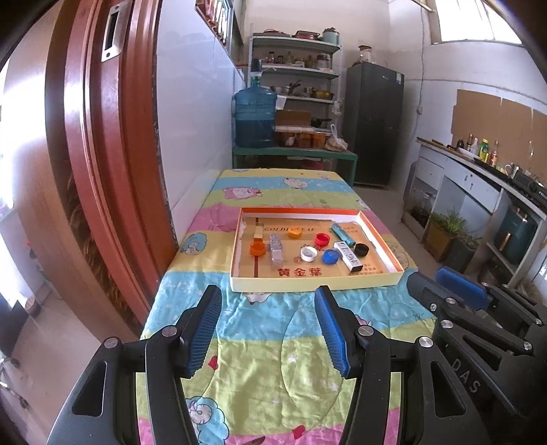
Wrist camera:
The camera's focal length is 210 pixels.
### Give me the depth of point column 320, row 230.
Estimated at 474 millimeters.

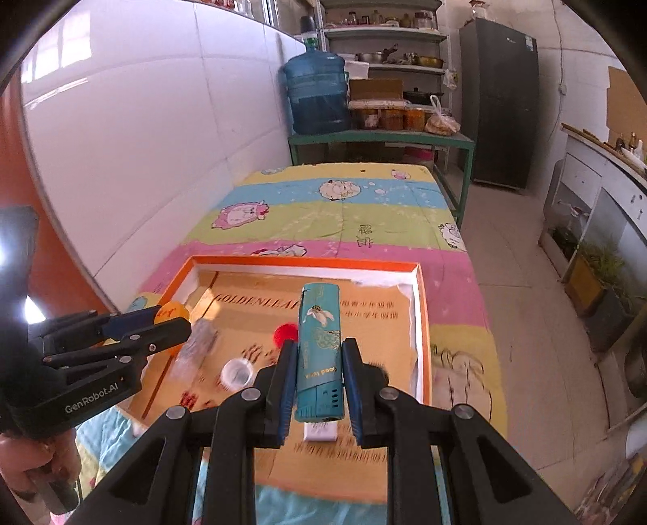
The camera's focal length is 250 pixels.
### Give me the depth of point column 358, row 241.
Estimated at 356 millimeters.

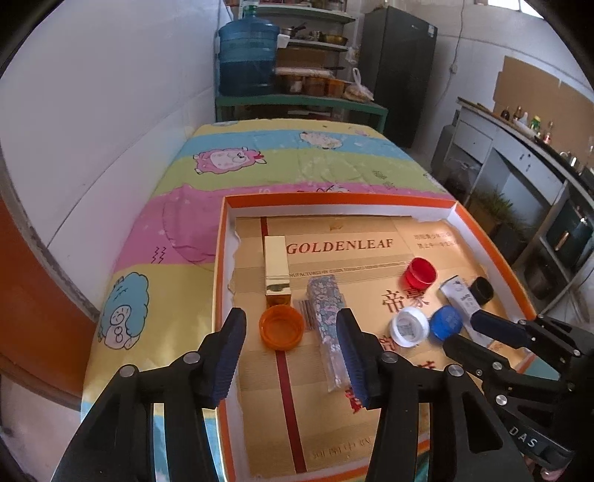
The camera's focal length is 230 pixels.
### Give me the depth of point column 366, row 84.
Estimated at 1577 millimeters.

